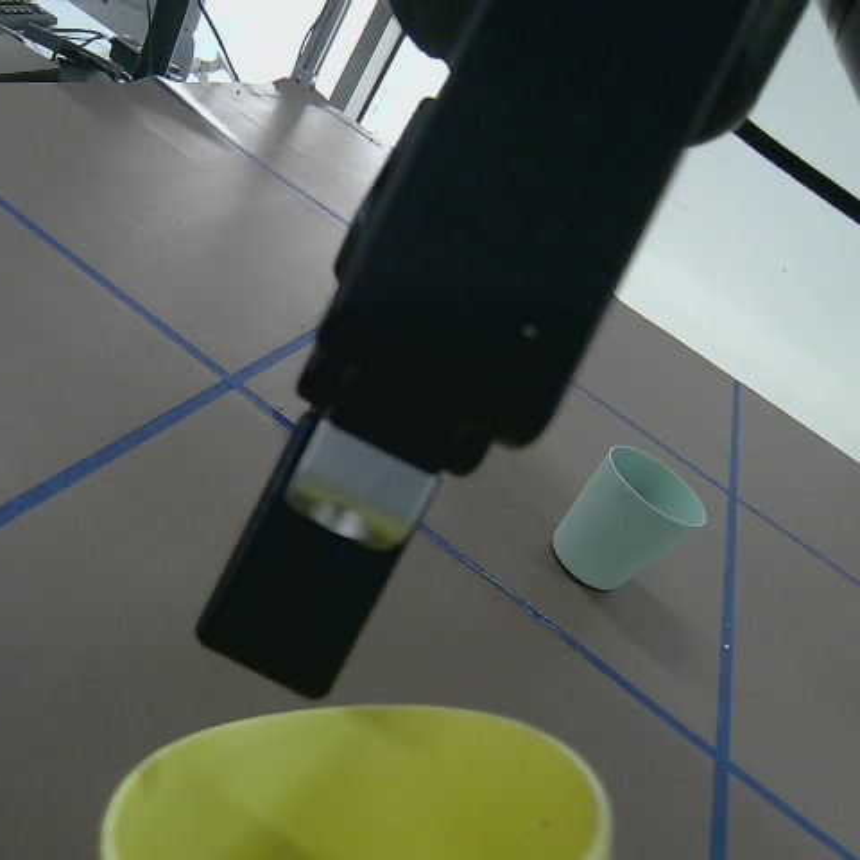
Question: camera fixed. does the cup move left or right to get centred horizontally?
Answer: left

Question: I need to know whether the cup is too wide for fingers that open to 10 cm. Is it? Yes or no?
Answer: no

